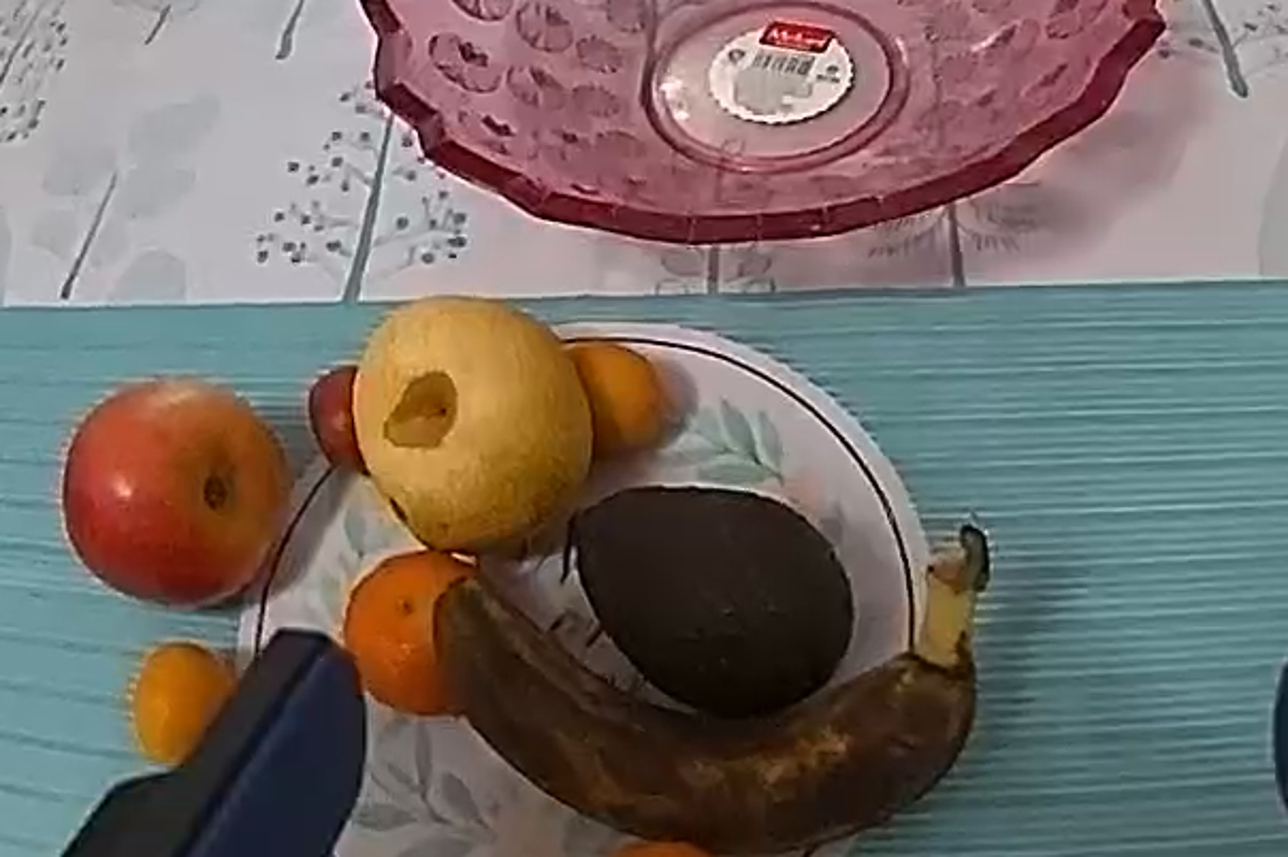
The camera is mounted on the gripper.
I'd like to know the width of the big yellow pear at (470, 425). In m, please.
about 0.074 meters
How far does the camera sit from the dark avocado at (721, 602)? In m, please.
about 0.309 meters
The red apple at (171, 489) — depth? In m, please.
about 0.327 meters
